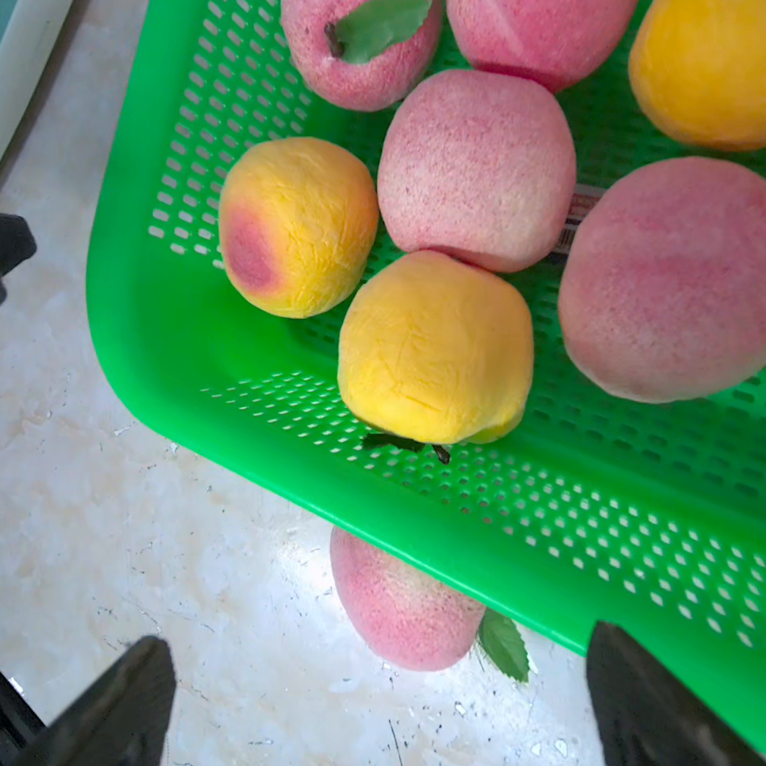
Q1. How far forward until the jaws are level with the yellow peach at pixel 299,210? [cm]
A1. 14.4 centimeters

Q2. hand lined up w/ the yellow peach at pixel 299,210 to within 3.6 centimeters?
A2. No

